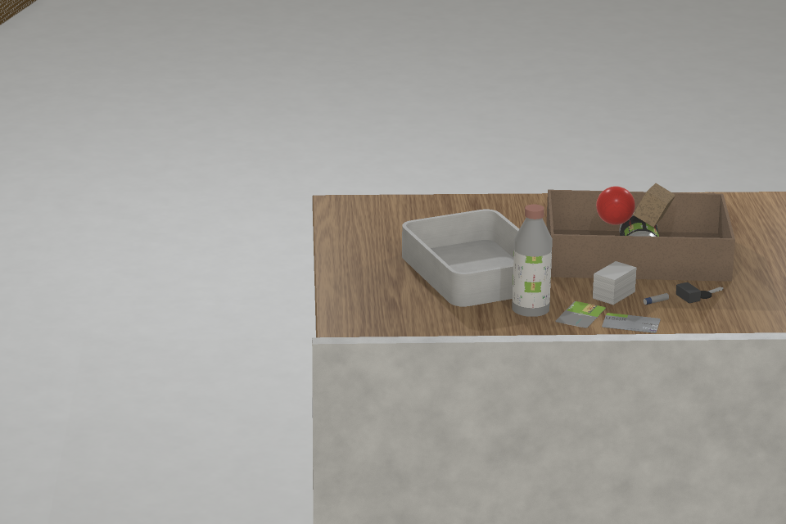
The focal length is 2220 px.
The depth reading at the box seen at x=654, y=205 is twelve feet.
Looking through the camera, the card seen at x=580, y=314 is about twelve feet away.
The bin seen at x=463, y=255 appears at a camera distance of twelve feet.
